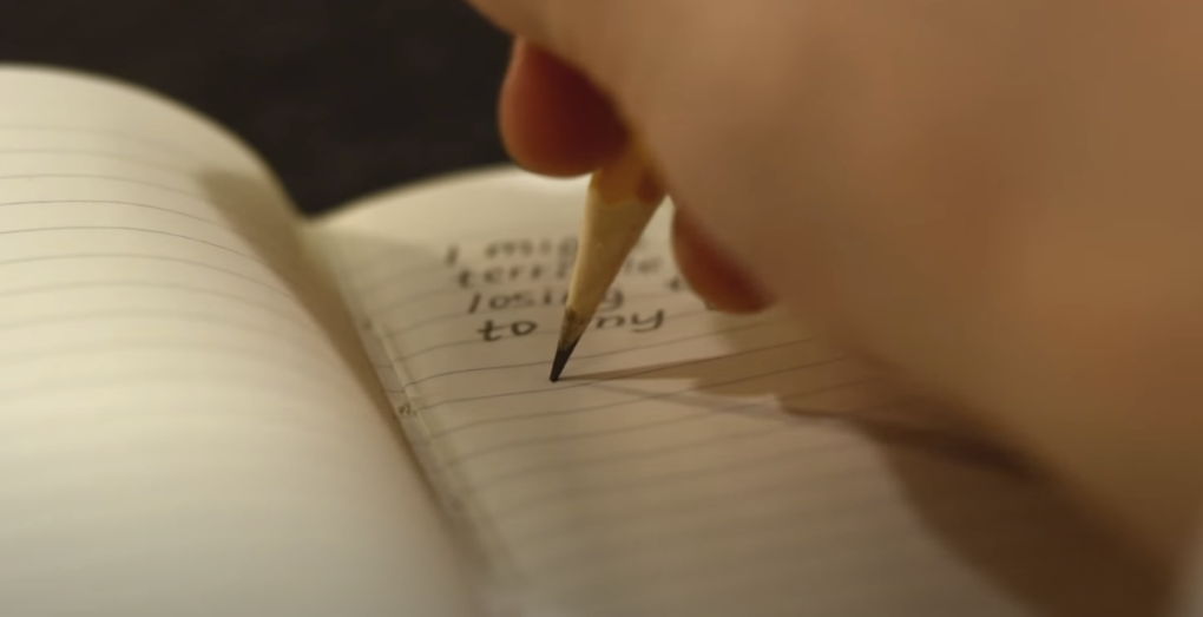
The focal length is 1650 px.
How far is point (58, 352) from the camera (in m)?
0.148
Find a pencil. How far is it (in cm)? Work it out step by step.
Pixel: (606, 241)
Edges: (553, 380), (641, 146)
Size in the image = sqrt((641 - 553)**2 + (380 - 146)**2) = 250 px
True size ~ 2.5 cm
Depth = focal length * true size / size in the image = 1650 * 2.5 / 250 = 16.5 cm
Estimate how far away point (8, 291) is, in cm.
15.3
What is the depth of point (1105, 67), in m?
0.126
